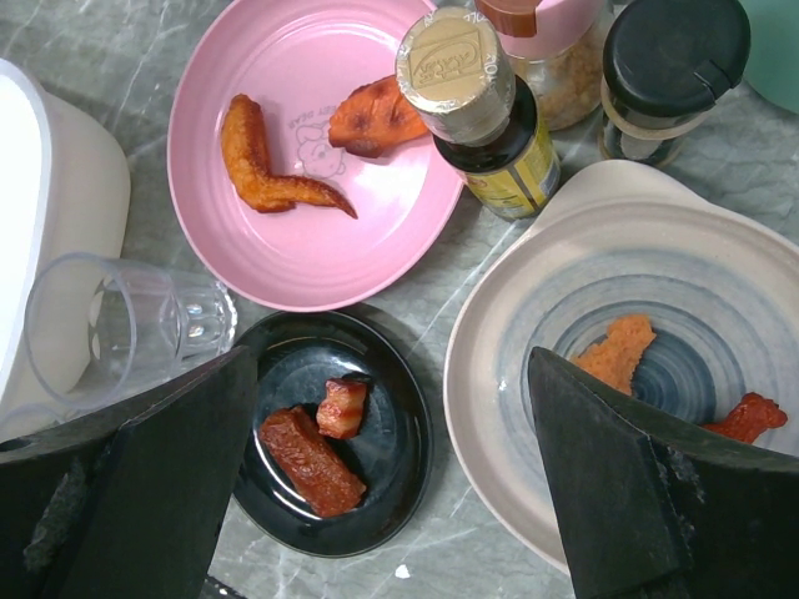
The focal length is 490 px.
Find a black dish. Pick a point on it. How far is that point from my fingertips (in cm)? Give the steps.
Where the fingertips would meet: pixel (391, 357), depth ≈ 14.9 cm
Black dish: pixel (303, 350), depth ≈ 30.3 cm
Ahead = object depth - fingertip depth = 30.3 - 14.9 = 15.4 cm
Right of the fingertips ≈ -5.9 cm
Down from the fingertips ≈ 1.4 cm
Straight-line distance = √(ahead² + right² + down²) = √(15.4² + (-5.9)² + 1.4²) = 16.6 cm
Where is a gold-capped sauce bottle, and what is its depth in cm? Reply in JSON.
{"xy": [456, 75], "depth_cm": 12.4}
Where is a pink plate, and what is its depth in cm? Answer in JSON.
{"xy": [297, 55], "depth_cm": 30.4}
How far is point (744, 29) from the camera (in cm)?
14.3
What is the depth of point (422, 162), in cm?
27.9
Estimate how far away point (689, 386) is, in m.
0.23
